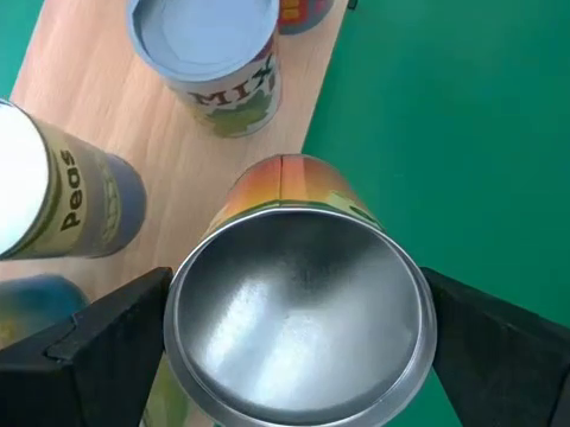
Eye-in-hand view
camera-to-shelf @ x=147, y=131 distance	0.237 m
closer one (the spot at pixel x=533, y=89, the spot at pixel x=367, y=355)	the spot at pixel x=367, y=355
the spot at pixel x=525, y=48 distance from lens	0.387 m
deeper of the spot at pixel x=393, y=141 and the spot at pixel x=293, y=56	the spot at pixel x=393, y=141
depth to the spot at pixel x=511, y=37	0.388 m
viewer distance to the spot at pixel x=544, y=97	0.383 m
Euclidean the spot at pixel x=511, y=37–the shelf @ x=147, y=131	0.361 m
